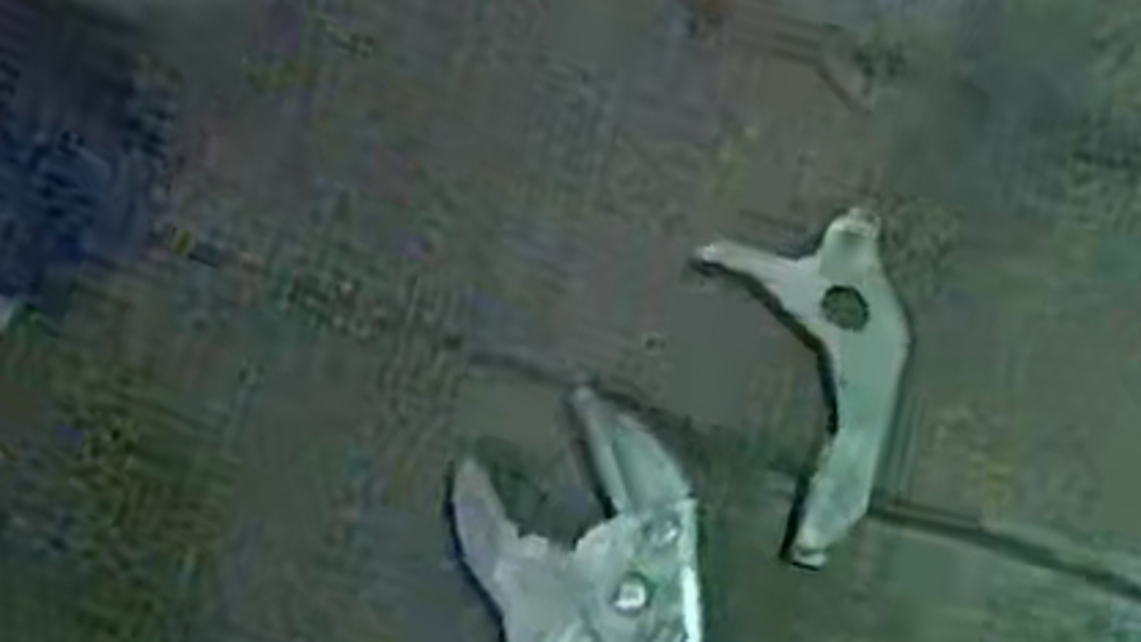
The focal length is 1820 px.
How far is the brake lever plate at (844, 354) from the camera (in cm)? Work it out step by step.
Edges: (720, 240), (822, 566)
Actual size ≈ 10.2 cm
Size in the image = √((822 - 720)² + (566 - 240)²) = 342 px
Distance = focal length · actual size / size in the image = 1820 · 10.2 / 342 = 54.3 cm
